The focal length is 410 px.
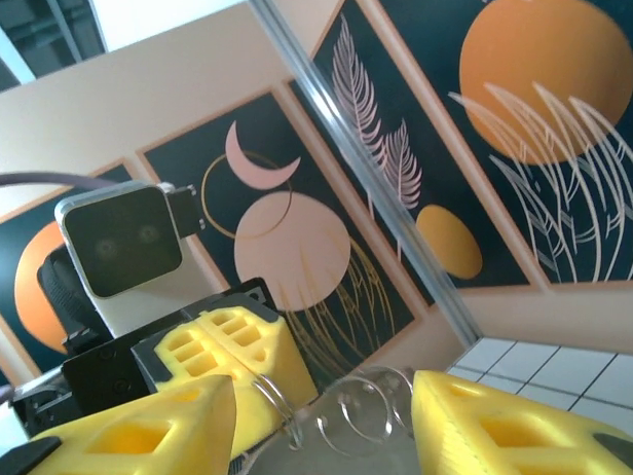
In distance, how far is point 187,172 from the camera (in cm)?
81.8

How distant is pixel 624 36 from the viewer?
427 mm

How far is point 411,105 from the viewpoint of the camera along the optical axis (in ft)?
2.401

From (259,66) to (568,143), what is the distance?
638mm

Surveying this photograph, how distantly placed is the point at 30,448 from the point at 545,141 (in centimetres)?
63.6

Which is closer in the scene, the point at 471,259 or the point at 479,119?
the point at 479,119

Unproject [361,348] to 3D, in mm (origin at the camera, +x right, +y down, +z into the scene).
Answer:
(97, 240, 878)

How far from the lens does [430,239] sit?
0.907 metres

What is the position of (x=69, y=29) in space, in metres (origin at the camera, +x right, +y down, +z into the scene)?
(-1.517, -1.276, 2.477)

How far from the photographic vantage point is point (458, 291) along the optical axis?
923mm

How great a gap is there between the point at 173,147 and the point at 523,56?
63.0cm

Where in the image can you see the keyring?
(340, 414)

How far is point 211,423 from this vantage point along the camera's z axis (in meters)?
0.074

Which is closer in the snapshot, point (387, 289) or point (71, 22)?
point (387, 289)

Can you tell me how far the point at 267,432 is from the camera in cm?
11.8

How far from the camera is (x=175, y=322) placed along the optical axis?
0.607ft

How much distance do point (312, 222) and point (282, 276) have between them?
135 millimetres

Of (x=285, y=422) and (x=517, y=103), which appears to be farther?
(x=517, y=103)
